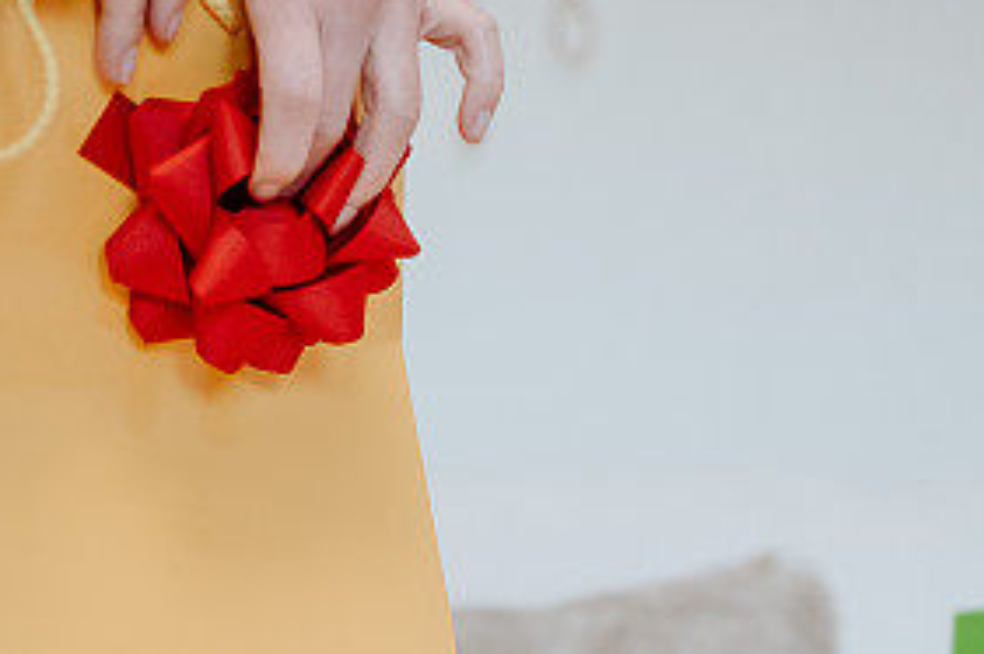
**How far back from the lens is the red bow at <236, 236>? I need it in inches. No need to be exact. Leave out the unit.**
48

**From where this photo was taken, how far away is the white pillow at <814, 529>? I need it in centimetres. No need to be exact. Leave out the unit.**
245

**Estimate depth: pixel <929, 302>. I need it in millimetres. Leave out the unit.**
2740

